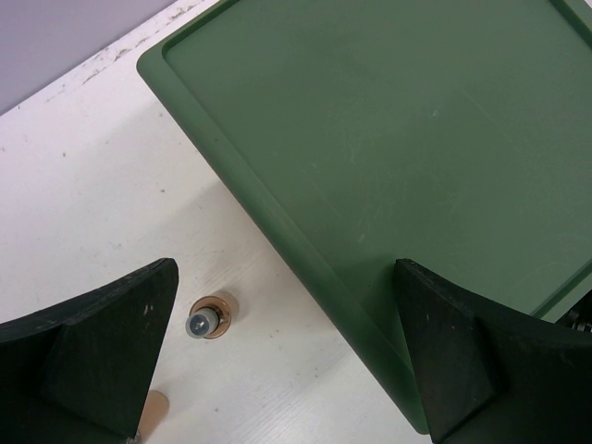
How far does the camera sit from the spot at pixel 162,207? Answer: 36.4 centimeters.
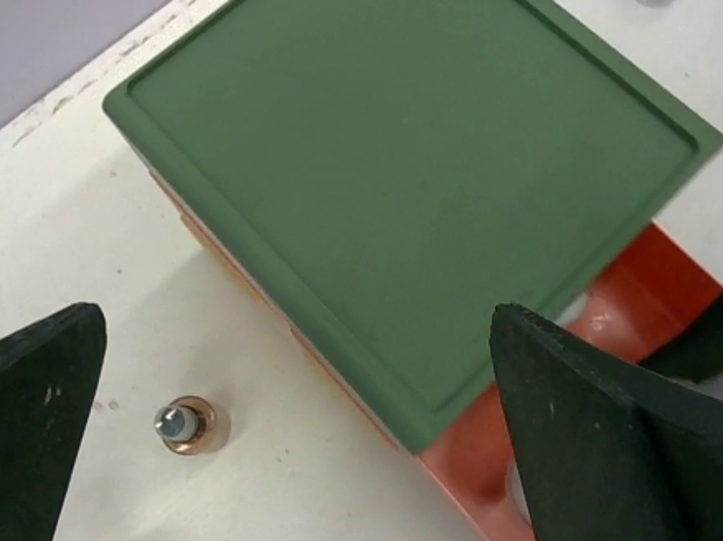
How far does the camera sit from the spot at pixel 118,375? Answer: 45.4 centimeters.
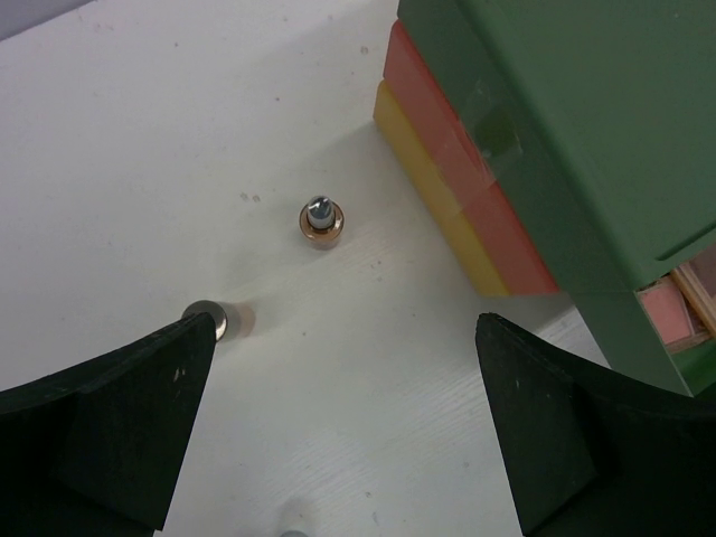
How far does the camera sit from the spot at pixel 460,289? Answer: 40.9 centimeters.
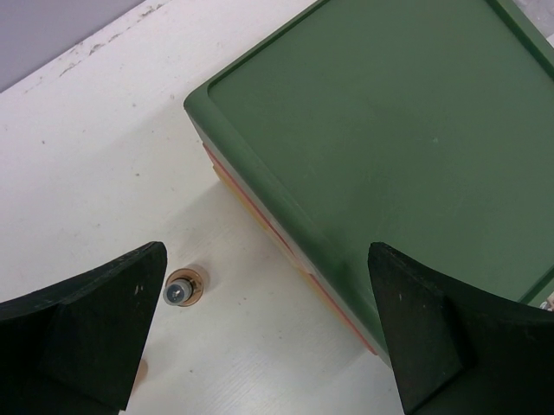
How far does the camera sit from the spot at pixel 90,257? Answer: 36.4 centimeters.
